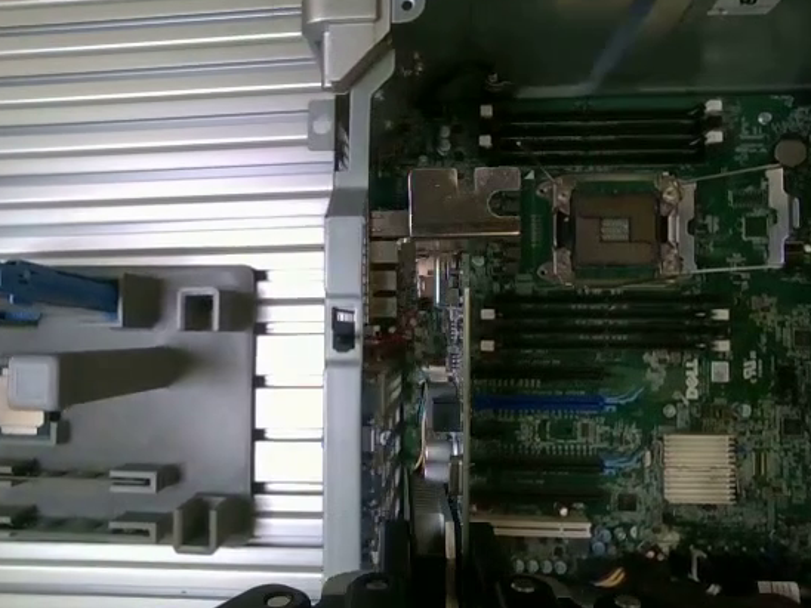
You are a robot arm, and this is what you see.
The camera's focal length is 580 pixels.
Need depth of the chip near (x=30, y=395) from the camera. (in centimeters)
Approximately 29.5 cm.

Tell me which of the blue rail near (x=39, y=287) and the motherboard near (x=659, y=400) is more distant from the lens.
The motherboard.

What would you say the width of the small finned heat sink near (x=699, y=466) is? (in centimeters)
Approximately 4.6 cm.

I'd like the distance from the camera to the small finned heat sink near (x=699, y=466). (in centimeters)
Approximately 37.2 cm.

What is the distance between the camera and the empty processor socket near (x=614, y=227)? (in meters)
Approximately 0.390 m.

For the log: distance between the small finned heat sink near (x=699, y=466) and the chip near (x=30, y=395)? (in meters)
Approximately 0.395 m.

